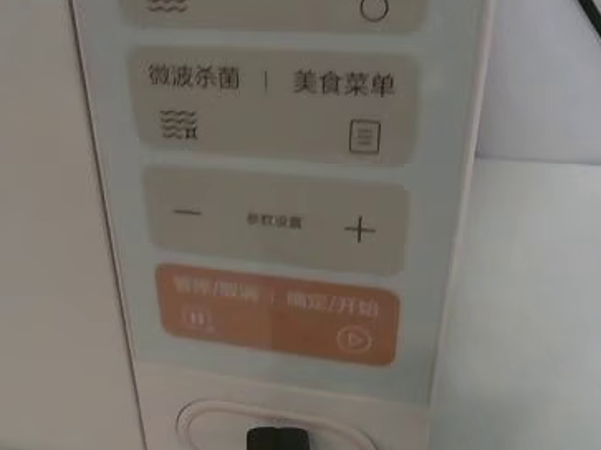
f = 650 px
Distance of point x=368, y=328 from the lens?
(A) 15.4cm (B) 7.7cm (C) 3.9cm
(A)
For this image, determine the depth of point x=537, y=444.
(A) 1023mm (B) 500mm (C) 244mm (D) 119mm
(C)
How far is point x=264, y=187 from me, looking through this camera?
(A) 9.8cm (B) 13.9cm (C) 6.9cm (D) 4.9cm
(B)
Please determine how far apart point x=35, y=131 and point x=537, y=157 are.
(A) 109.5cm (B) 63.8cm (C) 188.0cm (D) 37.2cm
(D)
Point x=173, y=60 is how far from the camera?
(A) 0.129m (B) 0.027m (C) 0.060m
(A)
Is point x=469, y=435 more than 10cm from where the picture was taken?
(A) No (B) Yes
(B)
